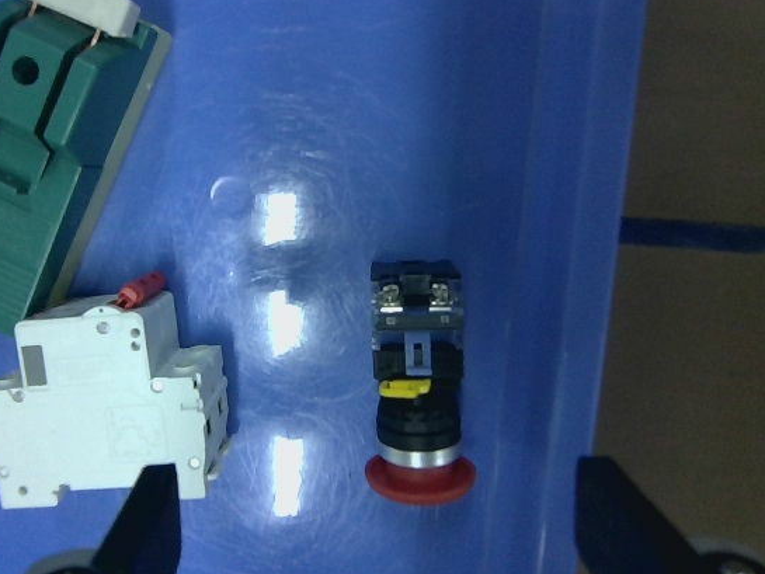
What's the distance between the gripper's fingertips and the blue tray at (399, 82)? Tell me briefly.
Answer: 14 cm, roughly.
